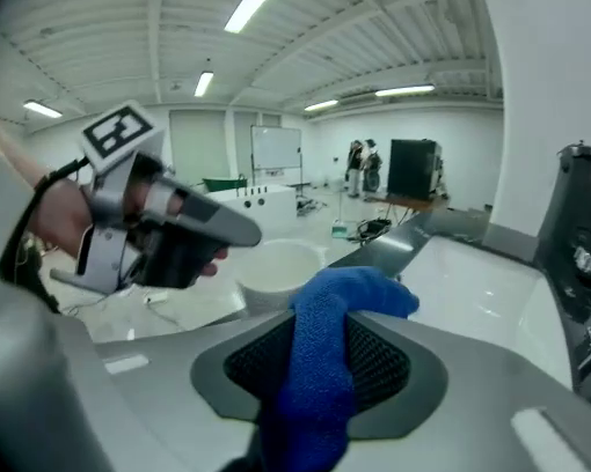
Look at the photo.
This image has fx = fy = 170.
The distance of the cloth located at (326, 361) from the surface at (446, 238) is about 0.445 m.
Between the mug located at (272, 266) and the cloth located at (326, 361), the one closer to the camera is the cloth.
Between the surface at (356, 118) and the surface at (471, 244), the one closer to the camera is the surface at (471, 244).
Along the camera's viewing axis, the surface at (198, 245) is 0.150 m out.
